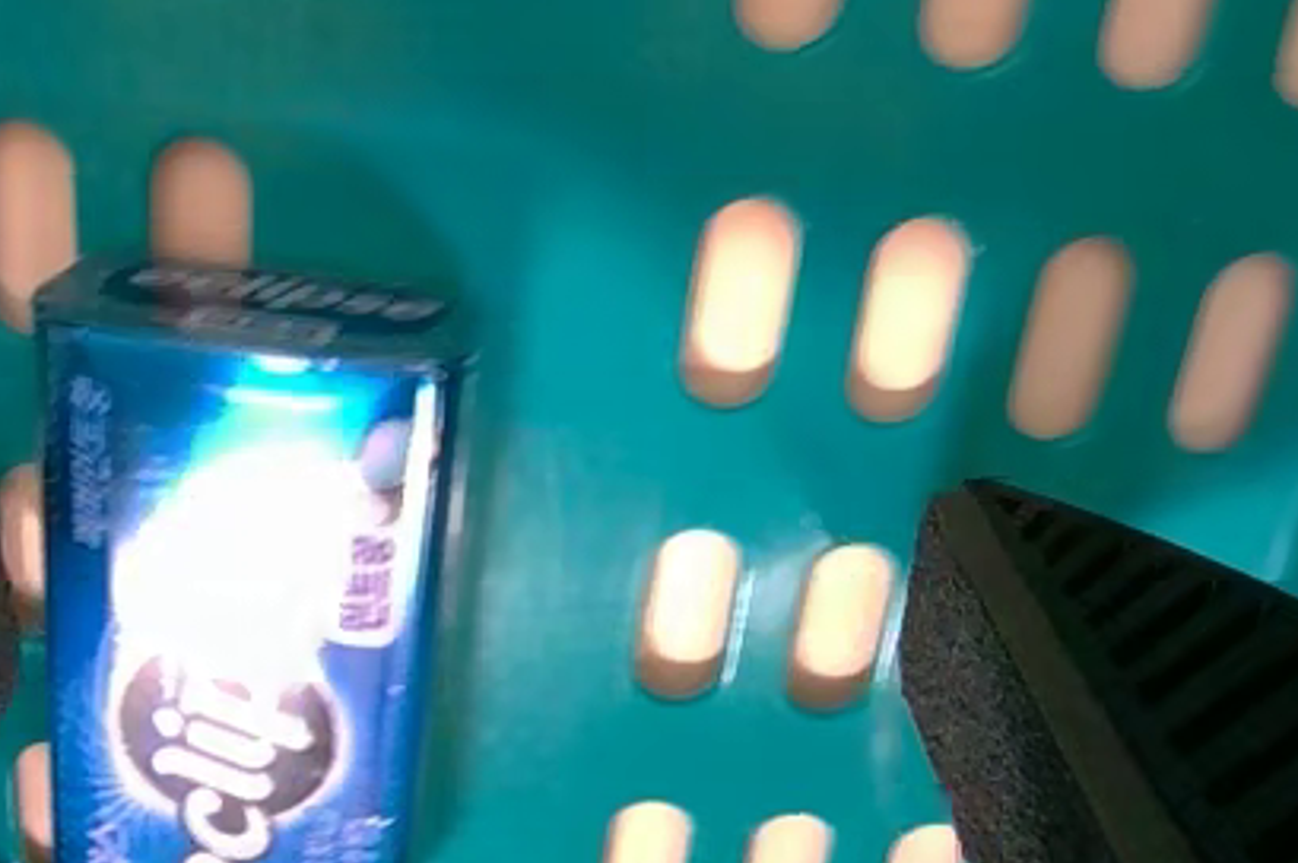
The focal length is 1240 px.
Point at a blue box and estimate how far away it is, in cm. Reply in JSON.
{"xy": [245, 420], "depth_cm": 10.8}
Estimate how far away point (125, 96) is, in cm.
12.3
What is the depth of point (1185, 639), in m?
0.090
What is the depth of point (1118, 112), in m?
0.124
